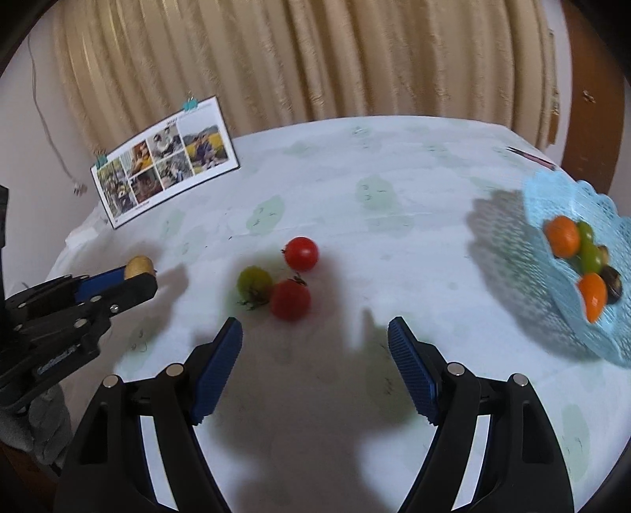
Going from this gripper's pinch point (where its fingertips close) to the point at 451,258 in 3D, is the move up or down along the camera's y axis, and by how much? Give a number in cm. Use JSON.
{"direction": "up", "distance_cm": 3.6}

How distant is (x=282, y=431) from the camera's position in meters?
0.11

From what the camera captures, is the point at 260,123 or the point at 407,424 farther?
the point at 260,123

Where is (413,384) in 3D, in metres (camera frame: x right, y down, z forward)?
(0.038, 0.047, 0.077)

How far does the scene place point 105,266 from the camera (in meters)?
0.28

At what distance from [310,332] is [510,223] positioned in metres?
0.22

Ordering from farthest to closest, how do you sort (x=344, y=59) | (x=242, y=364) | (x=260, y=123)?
1. (x=260, y=123)
2. (x=344, y=59)
3. (x=242, y=364)

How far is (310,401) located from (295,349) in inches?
1.46

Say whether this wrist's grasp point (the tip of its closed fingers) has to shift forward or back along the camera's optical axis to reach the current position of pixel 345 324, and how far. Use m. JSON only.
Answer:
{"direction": "forward", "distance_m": 0.026}

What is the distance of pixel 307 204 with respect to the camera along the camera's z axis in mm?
262

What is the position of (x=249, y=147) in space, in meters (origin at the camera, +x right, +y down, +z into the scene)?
(-0.123, -0.217, 0.428)

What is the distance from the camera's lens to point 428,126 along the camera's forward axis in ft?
1.23

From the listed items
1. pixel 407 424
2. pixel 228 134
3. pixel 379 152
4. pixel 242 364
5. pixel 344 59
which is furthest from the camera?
pixel 344 59

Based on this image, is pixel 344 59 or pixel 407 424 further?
pixel 344 59

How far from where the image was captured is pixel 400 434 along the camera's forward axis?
9.9 centimetres

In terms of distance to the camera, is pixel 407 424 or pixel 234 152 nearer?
pixel 407 424

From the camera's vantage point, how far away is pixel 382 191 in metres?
0.25

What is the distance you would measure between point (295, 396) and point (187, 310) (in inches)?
4.86

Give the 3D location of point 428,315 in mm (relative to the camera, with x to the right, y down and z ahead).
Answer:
(78, 38, 145)

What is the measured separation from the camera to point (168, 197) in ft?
1.24

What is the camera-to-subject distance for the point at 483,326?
0.421ft

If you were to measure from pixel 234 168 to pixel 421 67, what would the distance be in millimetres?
737

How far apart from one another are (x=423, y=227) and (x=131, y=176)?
1.561 ft

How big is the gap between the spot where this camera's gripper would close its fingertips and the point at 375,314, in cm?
4.9

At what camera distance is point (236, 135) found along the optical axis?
0.81 meters

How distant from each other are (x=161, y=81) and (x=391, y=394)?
42.58 inches

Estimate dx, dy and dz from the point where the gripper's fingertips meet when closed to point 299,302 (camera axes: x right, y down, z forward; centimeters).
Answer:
(-0.9, -0.9, 2.5)
